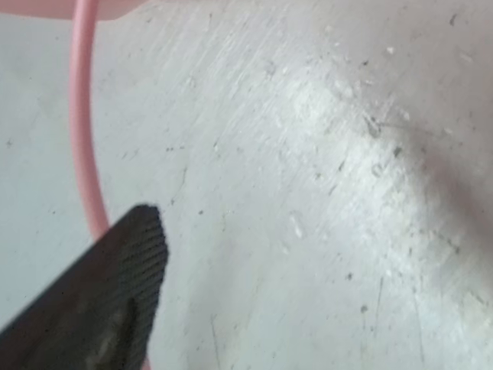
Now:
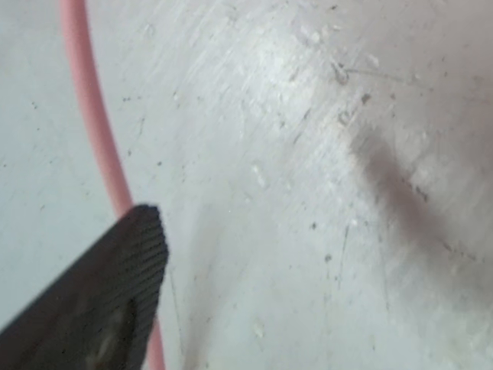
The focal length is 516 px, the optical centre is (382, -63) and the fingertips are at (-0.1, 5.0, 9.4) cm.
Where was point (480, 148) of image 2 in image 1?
out of view
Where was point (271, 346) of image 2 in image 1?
out of view
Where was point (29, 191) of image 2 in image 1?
[76, 237]
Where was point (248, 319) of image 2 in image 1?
[288, 369]
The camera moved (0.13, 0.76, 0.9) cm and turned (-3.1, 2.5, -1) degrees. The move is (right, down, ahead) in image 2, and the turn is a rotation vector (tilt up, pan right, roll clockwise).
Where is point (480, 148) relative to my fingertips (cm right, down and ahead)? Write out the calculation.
Same point in image 1: out of view, so can't triangulate
Depth ≈ 11.8 cm
Right of the camera ≈ 2.3 cm
Down from the camera ≈ 4.5 cm
Offset = (right, down, depth) - fingertips = (2.3, 4.5, 11.8) - (-0.1, 5.0, 9.4) = (2.4, -0.5, 2.4) cm
Between the fingers? no
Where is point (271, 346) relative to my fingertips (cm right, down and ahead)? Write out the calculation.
Same point in image 1: out of view, so can't triangulate
Depth ≈ 13.4 cm
Right of the camera ≈ -2.8 cm
Down from the camera ≈ 10.0 cm
Offset = (right, down, depth) - fingertips = (-2.8, 10.0, 13.4) - (-0.1, 5.0, 9.4) = (-2.7, 5.0, 4.0) cm
Between the fingers? no
